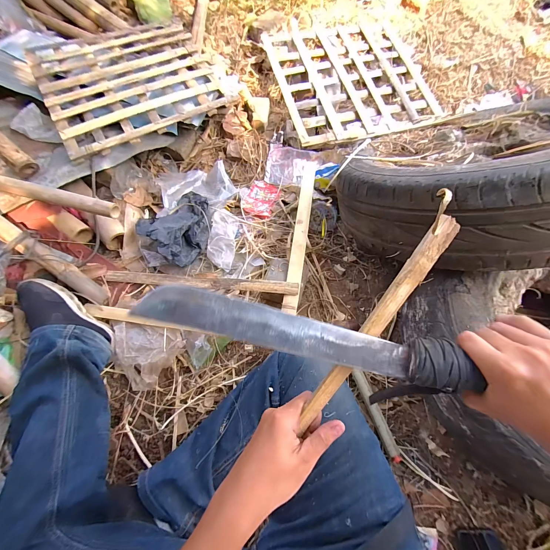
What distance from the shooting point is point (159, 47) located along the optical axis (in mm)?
1006

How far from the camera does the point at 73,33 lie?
3.908 ft

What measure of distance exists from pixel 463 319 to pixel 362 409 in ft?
0.932

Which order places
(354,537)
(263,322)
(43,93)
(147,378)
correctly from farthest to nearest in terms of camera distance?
(43,93) > (147,378) > (354,537) > (263,322)

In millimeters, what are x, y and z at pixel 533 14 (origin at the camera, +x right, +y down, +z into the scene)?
(1118, -1129, 1163)

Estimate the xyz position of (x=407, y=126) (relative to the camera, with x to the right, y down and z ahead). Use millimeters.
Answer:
(444, -498, 900)

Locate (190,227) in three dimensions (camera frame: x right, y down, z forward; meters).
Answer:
(-0.234, -0.133, 0.746)

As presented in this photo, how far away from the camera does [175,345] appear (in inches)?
24.24

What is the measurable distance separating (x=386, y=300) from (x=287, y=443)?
17.2cm

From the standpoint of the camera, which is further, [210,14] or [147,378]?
[210,14]

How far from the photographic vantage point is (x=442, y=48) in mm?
1091

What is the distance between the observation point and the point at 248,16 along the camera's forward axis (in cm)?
116.8

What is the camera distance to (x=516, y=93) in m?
1.035

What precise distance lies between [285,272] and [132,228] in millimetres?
484

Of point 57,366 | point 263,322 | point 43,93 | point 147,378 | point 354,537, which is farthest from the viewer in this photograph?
point 43,93

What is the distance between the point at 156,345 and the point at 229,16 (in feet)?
4.624

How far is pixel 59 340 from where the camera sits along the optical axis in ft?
1.802

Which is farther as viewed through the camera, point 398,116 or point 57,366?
point 398,116

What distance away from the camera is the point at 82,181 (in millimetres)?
856

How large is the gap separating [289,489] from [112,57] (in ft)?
4.568

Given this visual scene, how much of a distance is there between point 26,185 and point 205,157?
522 millimetres

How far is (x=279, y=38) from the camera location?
3.624 feet

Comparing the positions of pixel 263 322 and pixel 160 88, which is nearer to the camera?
pixel 263 322
